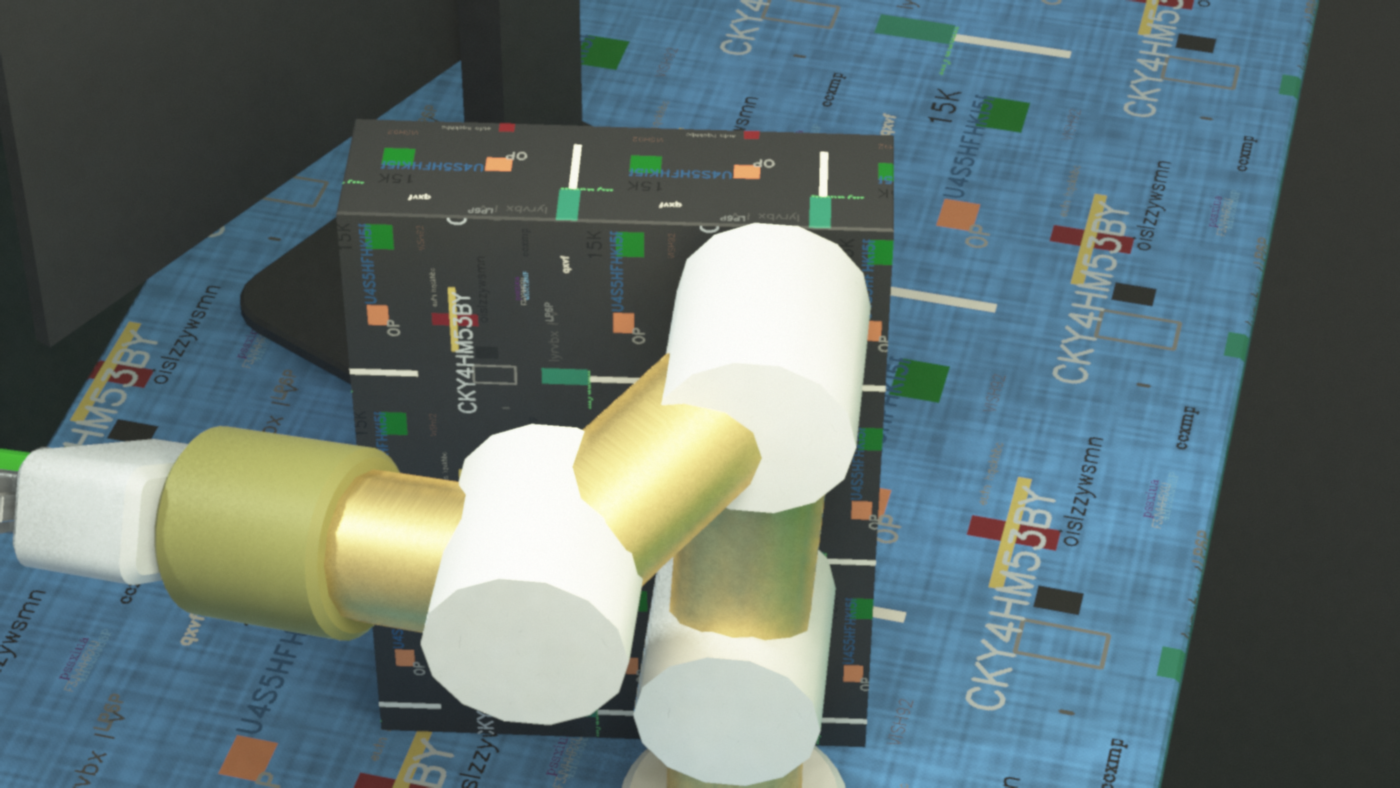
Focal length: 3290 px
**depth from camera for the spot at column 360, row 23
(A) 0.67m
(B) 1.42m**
B

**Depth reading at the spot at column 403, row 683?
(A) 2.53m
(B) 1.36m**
B

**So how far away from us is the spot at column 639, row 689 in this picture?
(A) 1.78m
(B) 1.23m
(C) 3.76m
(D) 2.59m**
B

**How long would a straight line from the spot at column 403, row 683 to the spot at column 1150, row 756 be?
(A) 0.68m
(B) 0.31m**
B

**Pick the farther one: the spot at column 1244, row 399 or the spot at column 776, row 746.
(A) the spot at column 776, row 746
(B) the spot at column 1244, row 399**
B

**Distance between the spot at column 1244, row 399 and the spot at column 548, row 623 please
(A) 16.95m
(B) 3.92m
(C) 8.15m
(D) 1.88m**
D

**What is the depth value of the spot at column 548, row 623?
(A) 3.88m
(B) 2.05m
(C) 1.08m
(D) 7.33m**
C

